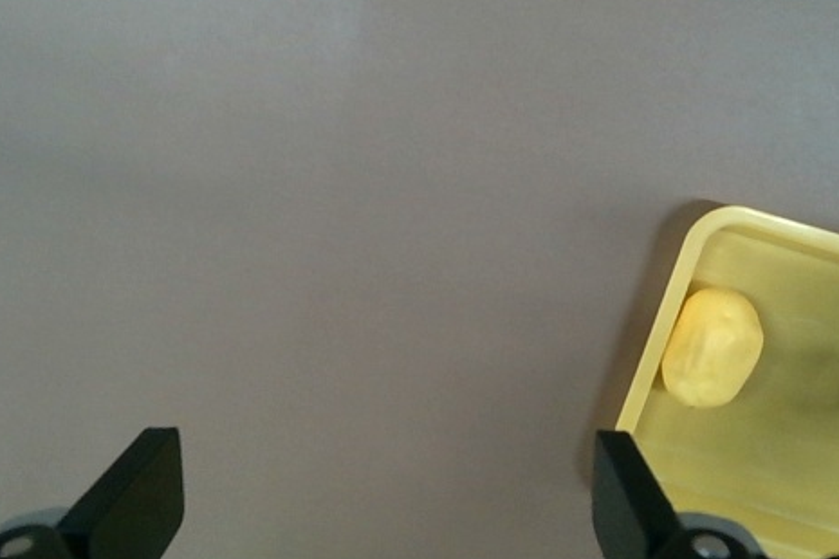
Operator: What's the actual width across the potato?
a) 4.0 cm b) 10.3 cm c) 6.4 cm d) 2.5 cm
Robot: c)
Operator: What would the potato measure tip to tip?
a) 9.1 cm b) 31.2 cm c) 4.9 cm d) 16.9 cm
Robot: a)
Operator: What's the camera's distance to the tray?
a) 34.8 cm b) 22.3 cm c) 54.3 cm d) 84.7 cm
Robot: c)
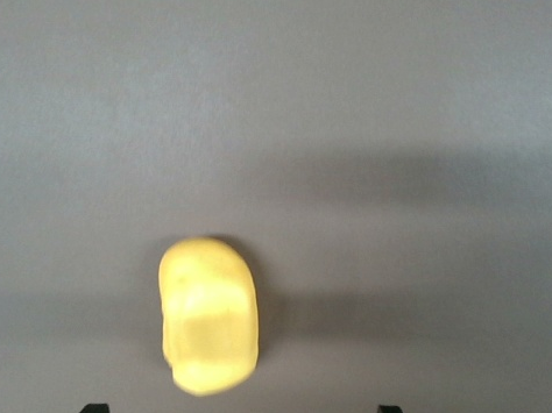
Operator: What's the camera's distance to the potato?
a) 24.2 cm b) 36.1 cm
Robot: a)
